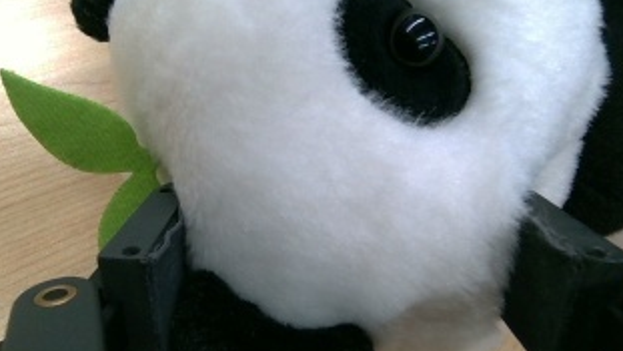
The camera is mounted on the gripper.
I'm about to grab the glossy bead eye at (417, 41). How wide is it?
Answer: 0.010 meters.
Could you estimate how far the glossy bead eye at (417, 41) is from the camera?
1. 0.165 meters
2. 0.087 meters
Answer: 2. 0.087 meters
